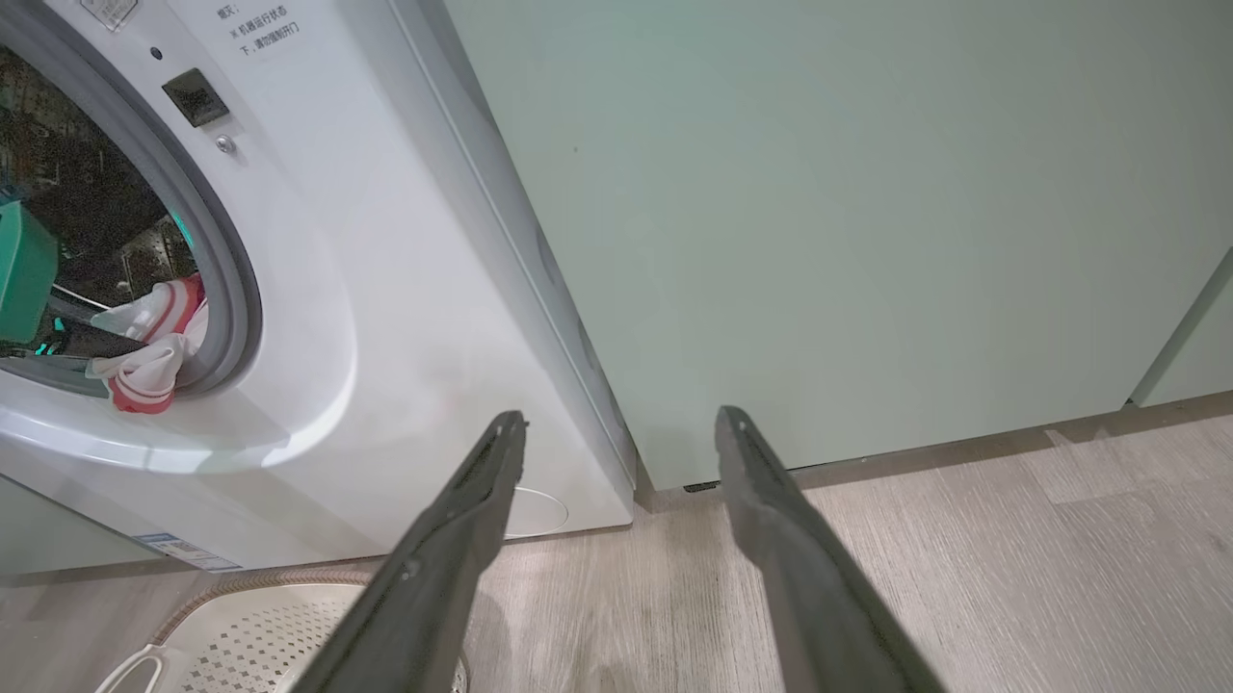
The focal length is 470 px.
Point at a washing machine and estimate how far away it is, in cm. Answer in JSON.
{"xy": [250, 142], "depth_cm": 23.1}
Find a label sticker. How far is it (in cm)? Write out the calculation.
Location: (160, 542)
Opposite edges: (147, 535), (228, 570)
Span in pixels = √((228 − 147)² + (570 − 535)²) = 88 px
Actual span ≈ 10.8 cm
Distance = focal length × actual span ÷ span in pixels = 470 × 10.8 ÷ 88 = 57.7 cm
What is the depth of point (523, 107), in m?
0.211
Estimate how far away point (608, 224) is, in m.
0.255
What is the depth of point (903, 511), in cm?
46.8
